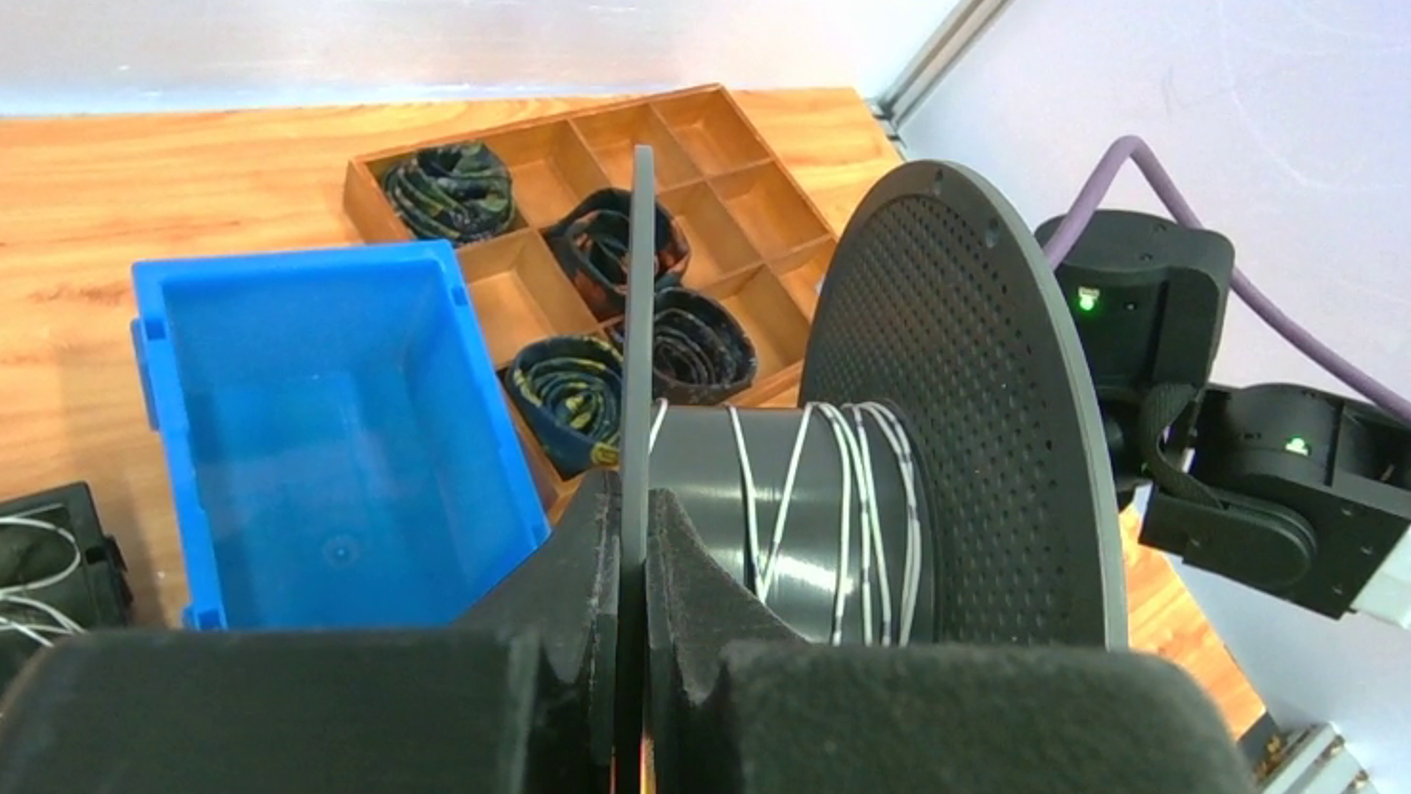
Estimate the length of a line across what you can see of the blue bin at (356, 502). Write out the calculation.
True size ≈ 14.8 cm
Opposite edges: (169, 465), (504, 403)
Size in the image = √((504 - 169)² + (465 - 403)²) = 341 px
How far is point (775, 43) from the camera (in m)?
0.780
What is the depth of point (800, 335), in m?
0.631
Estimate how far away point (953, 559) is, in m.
0.148
